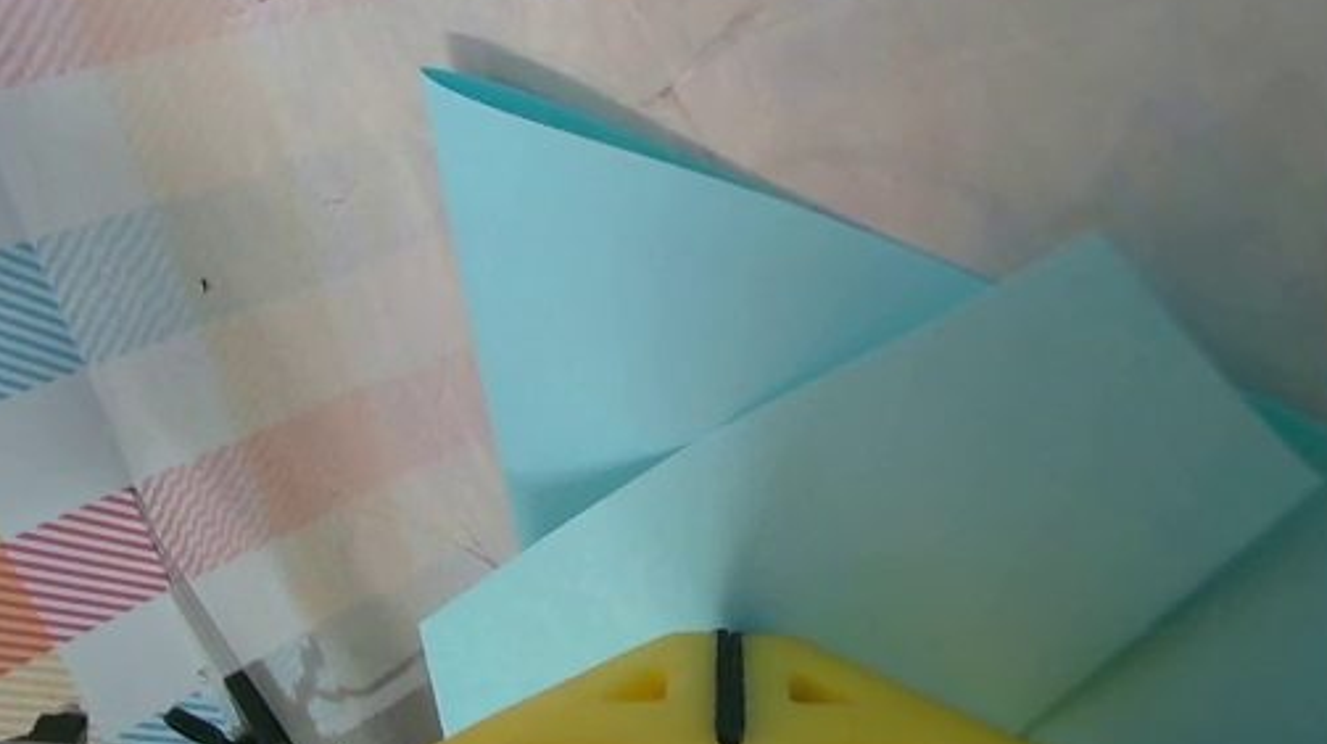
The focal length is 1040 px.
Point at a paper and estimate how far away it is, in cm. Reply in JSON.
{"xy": [977, 507], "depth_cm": 6.4}
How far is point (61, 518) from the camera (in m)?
0.650
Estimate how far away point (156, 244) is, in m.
0.255
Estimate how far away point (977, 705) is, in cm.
7.1
